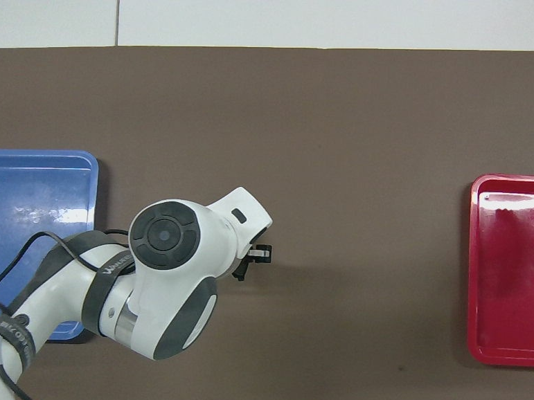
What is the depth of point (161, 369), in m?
0.839
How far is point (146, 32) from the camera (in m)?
0.908
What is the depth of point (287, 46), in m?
0.900
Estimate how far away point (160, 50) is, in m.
0.893
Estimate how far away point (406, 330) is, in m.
0.842
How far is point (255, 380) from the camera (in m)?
0.837
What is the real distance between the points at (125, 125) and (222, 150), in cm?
18.7
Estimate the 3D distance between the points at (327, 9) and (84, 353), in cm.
78.3
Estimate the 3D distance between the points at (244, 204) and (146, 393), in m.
0.431
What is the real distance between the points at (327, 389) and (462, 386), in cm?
23.6
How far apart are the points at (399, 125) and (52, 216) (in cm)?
65.4
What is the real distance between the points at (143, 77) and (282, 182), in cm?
33.1
